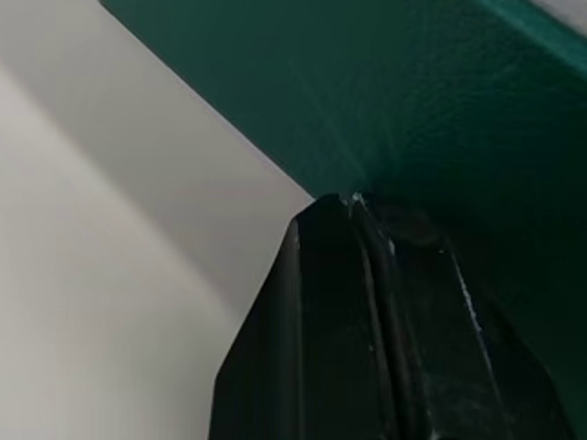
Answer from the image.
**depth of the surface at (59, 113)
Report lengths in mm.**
About 122mm.

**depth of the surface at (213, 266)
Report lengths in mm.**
About 112mm.

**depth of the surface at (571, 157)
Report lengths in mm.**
About 69mm.

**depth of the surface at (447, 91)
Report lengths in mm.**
About 74mm.

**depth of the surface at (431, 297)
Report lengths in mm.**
About 66mm.

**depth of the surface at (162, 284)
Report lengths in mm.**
About 111mm.

